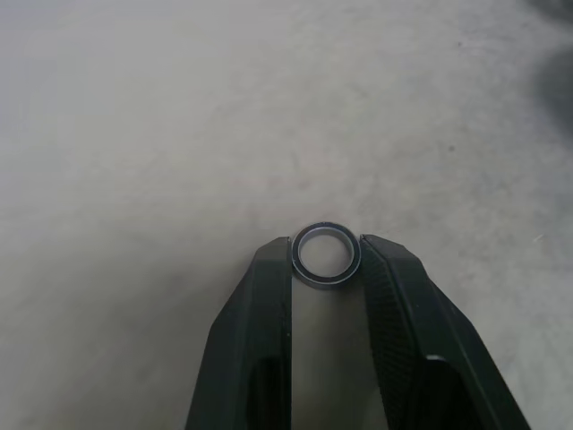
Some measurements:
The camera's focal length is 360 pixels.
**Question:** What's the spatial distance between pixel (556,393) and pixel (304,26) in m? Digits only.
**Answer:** 0.165

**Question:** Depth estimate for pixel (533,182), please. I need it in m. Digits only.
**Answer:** 0.112

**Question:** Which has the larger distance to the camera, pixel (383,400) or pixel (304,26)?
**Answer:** pixel (304,26)

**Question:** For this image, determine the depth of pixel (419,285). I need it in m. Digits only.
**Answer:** 0.070

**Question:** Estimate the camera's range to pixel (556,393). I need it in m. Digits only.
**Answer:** 0.083

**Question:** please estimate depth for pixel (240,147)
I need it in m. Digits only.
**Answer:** 0.130

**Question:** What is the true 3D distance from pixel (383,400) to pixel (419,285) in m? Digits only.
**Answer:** 0.027

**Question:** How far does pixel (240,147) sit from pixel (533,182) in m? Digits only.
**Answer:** 0.099

